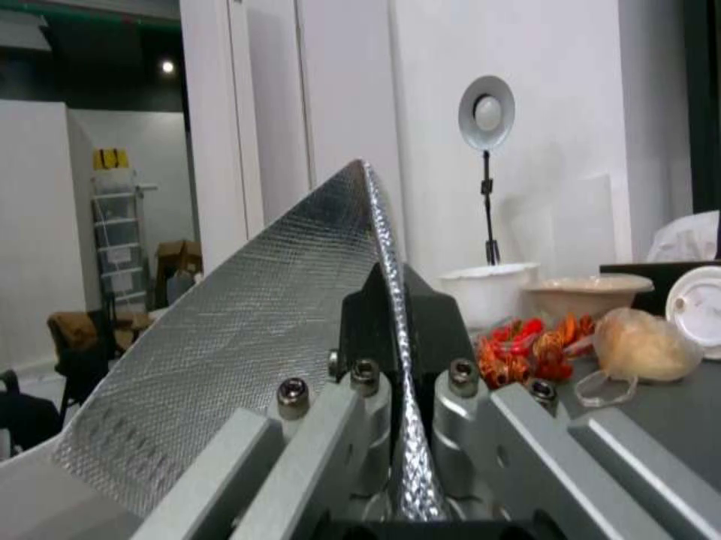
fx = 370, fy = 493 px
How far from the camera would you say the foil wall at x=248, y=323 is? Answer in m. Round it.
Looks like 0.17 metres.
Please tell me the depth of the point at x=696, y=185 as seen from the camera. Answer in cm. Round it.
Its depth is about 81 centimetres.
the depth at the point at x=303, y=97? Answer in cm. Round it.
Close to 138 centimetres.
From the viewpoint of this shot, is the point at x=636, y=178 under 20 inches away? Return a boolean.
False
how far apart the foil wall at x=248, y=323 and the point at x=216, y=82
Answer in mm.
Somewhere around 1177 millimetres.
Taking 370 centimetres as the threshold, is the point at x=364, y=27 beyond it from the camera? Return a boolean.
False
